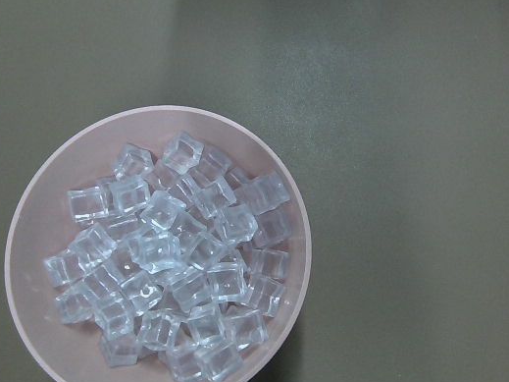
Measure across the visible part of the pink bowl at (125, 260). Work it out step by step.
True size ≈ 19.8 cm
Edges: (5, 260), (310, 260)
Apparent size = 310 - 5 = 305 px
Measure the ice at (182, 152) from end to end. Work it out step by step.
True size ≈ 2.8 cm
Edges: (172, 168), (193, 137)
Apparent size = √((193 - 172)² + (168 - 137)²) = 37 px
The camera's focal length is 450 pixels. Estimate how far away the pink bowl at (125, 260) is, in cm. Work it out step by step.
Distance = focal length × true size / apparent size = 450 × 19.8 / 305 = 29.2 cm
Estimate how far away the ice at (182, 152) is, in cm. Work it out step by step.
Distance = focal length × true size / apparent size = 450 × 2.8 / 37 = 34.1 cm
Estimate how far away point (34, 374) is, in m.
0.374
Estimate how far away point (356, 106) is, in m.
0.412
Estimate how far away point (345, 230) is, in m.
0.388
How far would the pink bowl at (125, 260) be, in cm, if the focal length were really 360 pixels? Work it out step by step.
Distance = focal length × true size / apparent size = 360 × 19.8 / 305 = 23.4 cm
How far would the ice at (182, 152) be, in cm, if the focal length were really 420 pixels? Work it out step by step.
Distance = focal length × true size / apparent size = 420 × 2.8 / 37 = 31.8 cm
